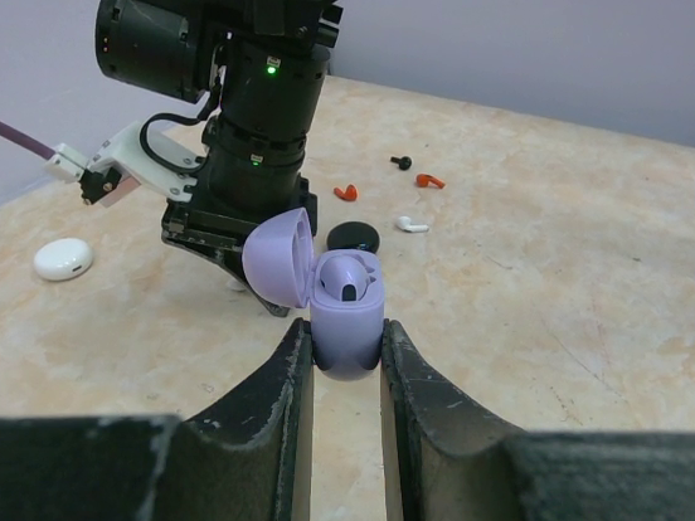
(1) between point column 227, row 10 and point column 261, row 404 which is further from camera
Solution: Point column 227, row 10
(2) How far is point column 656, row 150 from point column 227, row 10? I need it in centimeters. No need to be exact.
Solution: About 58 cm
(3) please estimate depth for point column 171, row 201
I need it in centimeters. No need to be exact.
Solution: About 32 cm
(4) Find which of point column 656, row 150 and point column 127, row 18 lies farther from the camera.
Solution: Point column 656, row 150
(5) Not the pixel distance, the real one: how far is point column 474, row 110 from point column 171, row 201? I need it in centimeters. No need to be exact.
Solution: About 55 cm
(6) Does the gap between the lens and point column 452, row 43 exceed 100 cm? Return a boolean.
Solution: False
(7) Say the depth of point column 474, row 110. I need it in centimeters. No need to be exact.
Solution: About 73 cm
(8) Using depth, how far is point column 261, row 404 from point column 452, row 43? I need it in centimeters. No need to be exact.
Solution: About 81 cm
